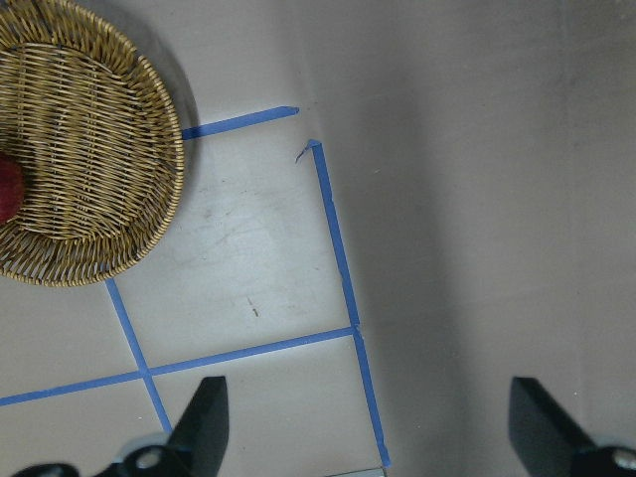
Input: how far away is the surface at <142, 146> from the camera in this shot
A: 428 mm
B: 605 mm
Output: A: 428 mm
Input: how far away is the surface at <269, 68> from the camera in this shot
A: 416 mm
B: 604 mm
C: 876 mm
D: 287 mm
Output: A: 416 mm
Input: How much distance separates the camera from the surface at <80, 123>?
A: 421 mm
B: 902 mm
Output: A: 421 mm
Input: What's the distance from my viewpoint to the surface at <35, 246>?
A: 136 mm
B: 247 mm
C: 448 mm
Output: C: 448 mm
